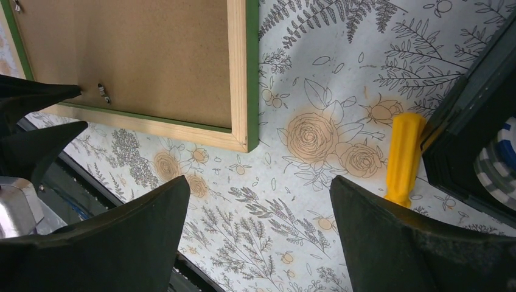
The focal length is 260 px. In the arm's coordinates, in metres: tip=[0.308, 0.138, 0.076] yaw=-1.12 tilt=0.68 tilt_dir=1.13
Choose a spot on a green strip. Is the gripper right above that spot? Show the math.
Green strip: pixel (13, 33)
Going straight down, the gripper lands at: (302, 142)
Gap right in the image ≈ -0.359 m
Gap up in the image ≈ 0.092 m
Image right, in the arm's axes = (cos(yaw), sin(yaw)) = (cos(-1.12), sin(-1.12)) = (0.436, -0.900)
Image up, in the arm's axes = (-sin(yaw), cos(yaw)) = (0.900, 0.436)
Move = gap right × image right + gap up × image up = -0.359 × (0.436, -0.900) + 0.092 × (0.900, 0.436) = (-0.074, 0.363) m
Target = tip + move = (0.308, 0.138) + (-0.074, 0.363) = (0.234, 0.501) m
Distance to move = √((-0.074)² + 0.363²) = 0.370 m
Lined up (within 0.02 m)? 0.370 ≥ 0.02, so no
